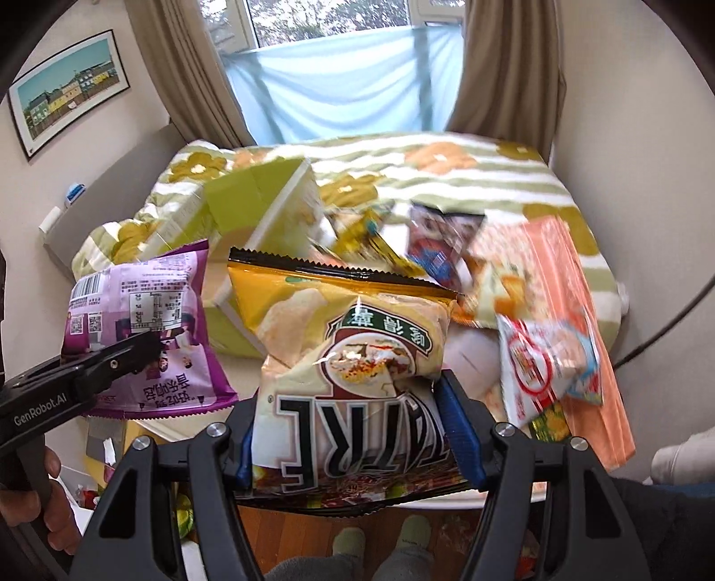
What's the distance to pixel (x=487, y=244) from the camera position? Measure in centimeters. 40.0 centimeters
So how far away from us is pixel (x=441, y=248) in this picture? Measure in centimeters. 33.1 centimeters
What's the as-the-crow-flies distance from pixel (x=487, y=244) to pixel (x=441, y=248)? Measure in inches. 5.1 inches
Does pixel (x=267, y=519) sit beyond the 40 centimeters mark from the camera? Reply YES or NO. YES
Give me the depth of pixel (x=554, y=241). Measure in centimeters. 35.0 centimeters
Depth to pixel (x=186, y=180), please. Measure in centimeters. 102.2 centimeters
